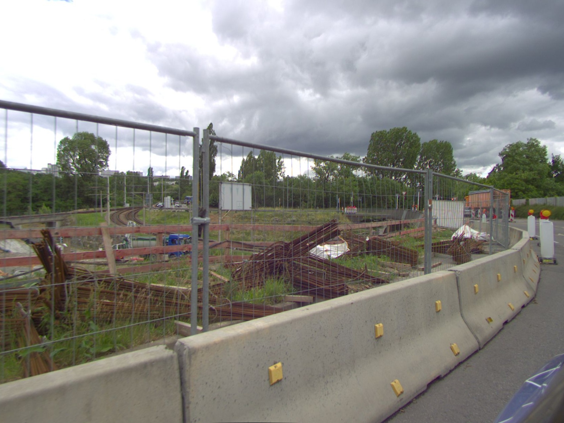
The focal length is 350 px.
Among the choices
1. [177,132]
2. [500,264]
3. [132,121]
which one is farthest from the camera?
[500,264]

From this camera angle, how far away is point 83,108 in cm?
177

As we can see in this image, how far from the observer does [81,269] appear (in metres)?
37.6

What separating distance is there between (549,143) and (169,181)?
8400 cm

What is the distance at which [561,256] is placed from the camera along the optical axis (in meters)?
12.2

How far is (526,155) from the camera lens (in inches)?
2630

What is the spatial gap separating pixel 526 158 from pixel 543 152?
5922mm

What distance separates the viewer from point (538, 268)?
27.5ft

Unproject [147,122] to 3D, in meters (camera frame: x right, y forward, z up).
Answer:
(-0.83, 2.10, 0.53)

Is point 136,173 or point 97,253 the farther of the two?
point 97,253

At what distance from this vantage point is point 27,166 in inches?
66.5

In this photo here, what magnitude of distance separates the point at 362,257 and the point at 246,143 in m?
7.81

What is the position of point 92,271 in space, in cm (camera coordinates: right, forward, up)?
(-2073, 3691, -628)

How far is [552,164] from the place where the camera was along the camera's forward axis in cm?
6794

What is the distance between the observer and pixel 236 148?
2.56 m

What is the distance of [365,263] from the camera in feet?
29.5

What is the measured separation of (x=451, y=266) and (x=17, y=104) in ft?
33.0

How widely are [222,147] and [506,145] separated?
85352 millimetres

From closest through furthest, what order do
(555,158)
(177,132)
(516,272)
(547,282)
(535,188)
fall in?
(177,132), (516,272), (547,282), (535,188), (555,158)

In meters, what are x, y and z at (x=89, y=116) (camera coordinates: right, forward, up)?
(-1.09, 1.89, 0.52)

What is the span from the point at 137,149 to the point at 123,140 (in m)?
0.12

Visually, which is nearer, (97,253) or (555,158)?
(97,253)

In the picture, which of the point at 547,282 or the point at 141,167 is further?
the point at 547,282
